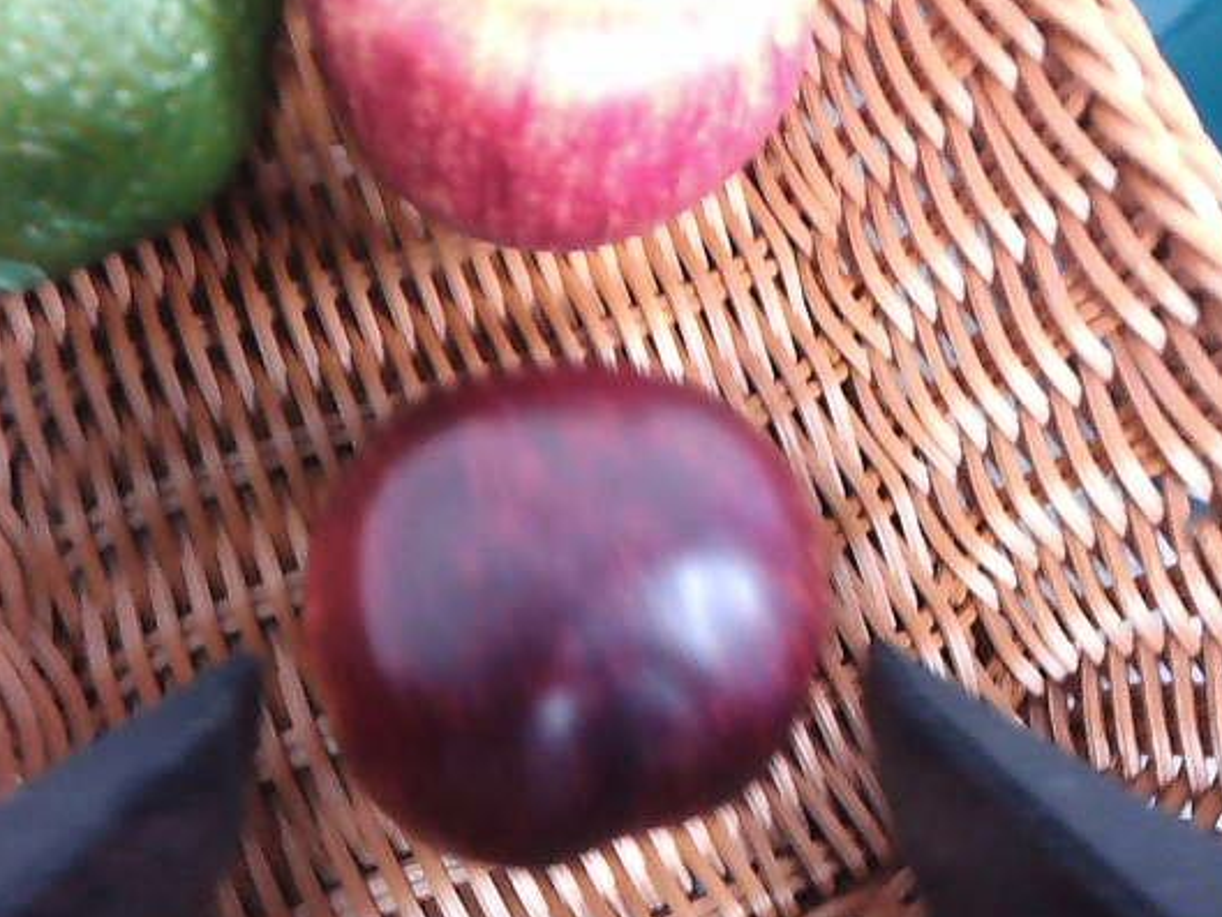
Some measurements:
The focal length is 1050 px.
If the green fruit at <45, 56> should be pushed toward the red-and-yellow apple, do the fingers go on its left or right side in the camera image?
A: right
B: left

B

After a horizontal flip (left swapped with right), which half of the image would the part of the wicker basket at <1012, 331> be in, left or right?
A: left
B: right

A

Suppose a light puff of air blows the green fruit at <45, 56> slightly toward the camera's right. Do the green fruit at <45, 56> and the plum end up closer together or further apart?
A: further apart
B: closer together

B

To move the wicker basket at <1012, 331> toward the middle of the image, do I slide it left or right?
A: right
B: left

B

